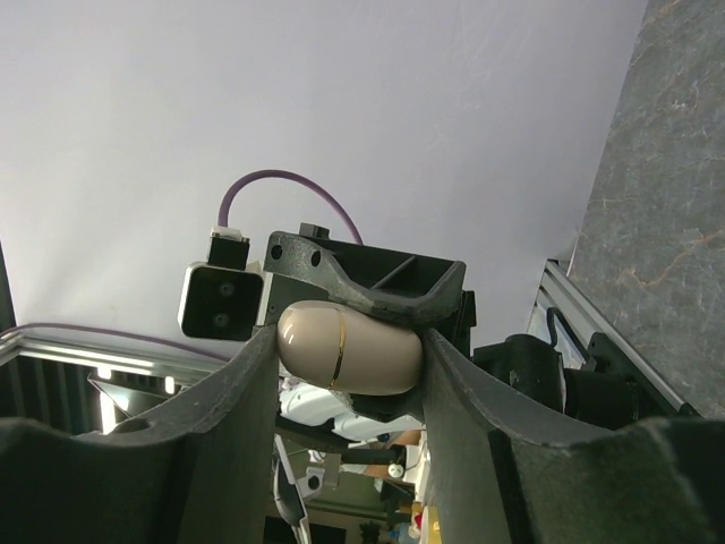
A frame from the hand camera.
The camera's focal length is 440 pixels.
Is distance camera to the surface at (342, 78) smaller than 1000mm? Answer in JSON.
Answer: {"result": true}
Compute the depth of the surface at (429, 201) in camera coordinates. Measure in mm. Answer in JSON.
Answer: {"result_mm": 677}
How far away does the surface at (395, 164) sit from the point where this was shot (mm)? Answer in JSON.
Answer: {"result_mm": 661}
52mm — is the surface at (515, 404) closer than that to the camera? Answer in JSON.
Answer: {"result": false}
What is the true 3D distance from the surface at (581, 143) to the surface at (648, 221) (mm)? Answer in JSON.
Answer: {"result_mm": 230}
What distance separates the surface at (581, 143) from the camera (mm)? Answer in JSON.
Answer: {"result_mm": 625}
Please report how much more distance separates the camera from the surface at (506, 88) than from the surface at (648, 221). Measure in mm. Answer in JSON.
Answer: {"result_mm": 172}
